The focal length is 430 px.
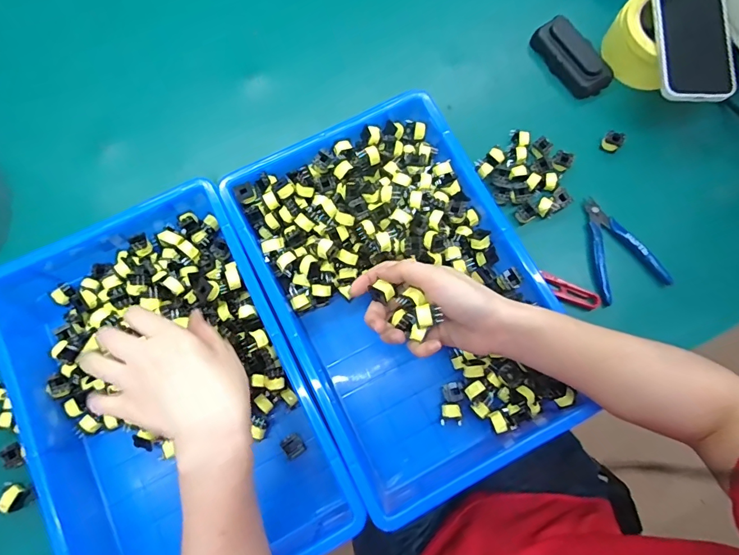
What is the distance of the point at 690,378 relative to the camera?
335mm

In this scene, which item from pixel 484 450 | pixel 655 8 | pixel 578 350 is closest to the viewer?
pixel 578 350

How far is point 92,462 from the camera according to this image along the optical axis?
1.391 ft

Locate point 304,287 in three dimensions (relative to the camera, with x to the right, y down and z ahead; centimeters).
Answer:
(-6.6, 1.0, 43.3)

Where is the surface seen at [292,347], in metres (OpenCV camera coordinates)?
(-0.071, 0.065, 0.396)

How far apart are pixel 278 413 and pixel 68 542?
0.20 meters

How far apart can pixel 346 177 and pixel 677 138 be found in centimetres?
40.9

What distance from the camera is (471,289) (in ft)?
1.08

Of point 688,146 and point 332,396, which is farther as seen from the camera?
point 688,146

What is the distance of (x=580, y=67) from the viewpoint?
1.659 ft

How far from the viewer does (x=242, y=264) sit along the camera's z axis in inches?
16.40

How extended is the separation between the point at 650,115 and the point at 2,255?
2.700 feet

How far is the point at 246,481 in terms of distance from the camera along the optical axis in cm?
29.7

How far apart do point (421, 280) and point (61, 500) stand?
368mm

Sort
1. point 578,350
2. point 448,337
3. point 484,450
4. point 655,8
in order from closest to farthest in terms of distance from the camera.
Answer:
point 578,350, point 448,337, point 484,450, point 655,8

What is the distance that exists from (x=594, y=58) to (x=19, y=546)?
2.812ft

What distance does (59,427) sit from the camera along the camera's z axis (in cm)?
41.3

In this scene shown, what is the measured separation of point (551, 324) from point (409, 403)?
0.581 feet

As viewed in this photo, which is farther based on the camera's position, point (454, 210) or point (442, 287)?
point (454, 210)

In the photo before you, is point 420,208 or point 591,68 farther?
point 591,68

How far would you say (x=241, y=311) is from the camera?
0.41 metres

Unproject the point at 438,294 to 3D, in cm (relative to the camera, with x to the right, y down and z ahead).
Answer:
(5.4, 1.3, 33.7)

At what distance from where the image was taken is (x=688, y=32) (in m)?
0.50
